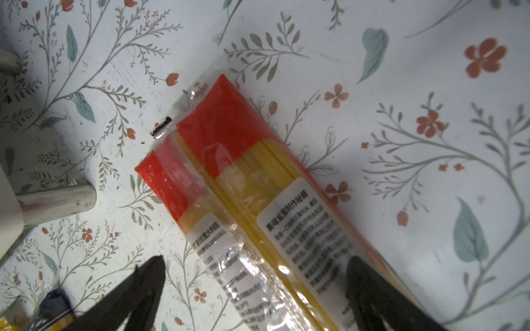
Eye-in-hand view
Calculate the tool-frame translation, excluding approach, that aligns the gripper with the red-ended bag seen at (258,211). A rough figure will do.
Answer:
right: 3 mm, up: 21 mm
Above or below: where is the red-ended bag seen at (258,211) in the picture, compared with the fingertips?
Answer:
above
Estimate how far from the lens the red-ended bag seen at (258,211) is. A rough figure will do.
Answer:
about 99 mm
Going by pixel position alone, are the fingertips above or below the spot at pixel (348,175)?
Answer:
below
